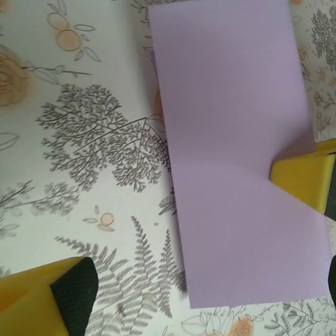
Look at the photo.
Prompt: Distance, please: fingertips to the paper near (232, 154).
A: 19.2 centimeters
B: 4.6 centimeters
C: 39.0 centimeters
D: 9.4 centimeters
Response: D

